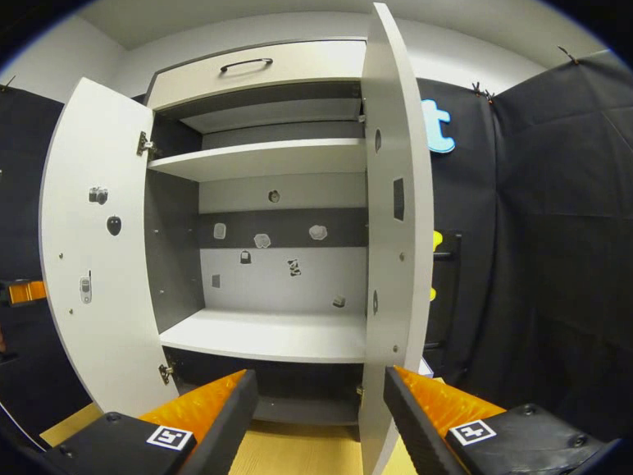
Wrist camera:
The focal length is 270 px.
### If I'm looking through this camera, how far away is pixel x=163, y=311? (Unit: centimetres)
~51.1 cm.

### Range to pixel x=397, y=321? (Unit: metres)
~0.219 m.

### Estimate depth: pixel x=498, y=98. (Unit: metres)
~0.742 m.

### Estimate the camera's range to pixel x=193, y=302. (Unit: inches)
~25.8 in.

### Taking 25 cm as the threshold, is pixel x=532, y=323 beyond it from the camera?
Yes.

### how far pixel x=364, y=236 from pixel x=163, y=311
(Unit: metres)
~0.553 m.

